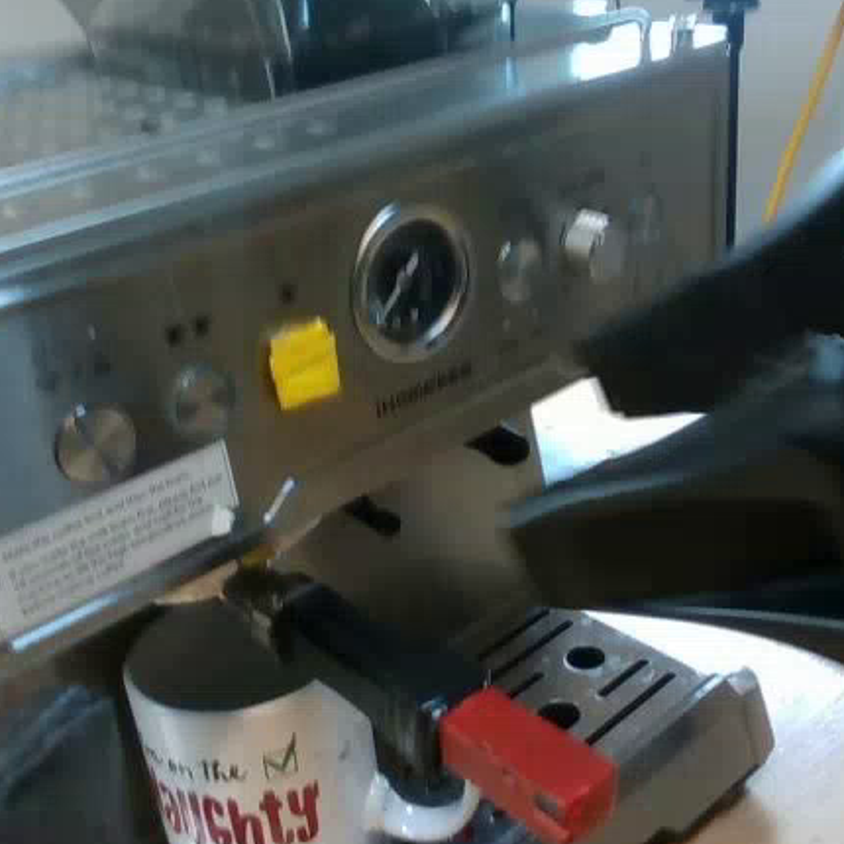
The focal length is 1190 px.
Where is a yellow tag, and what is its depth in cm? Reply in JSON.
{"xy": [305, 348], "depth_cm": 32.1}
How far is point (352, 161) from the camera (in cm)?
31.9
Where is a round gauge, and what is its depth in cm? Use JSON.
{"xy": [413, 258], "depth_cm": 34.3}
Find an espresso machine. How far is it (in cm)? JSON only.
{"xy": [234, 283], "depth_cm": 30.4}
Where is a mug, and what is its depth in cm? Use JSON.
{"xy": [273, 799], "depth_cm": 41.1}
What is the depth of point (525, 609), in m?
0.59
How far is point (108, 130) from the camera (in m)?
0.36
